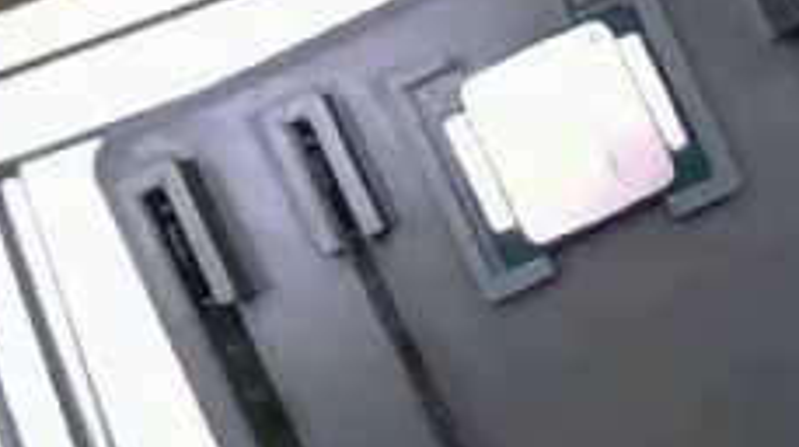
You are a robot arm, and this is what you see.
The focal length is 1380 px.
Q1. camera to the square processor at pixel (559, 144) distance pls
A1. Approx. 309 millimeters.

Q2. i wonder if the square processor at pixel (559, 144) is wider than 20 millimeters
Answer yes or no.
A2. Yes.

